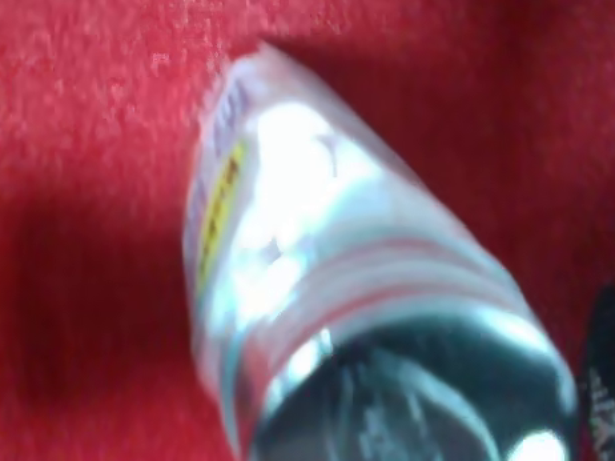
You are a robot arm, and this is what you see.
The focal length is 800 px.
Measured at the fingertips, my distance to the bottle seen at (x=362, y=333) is 6 cm.
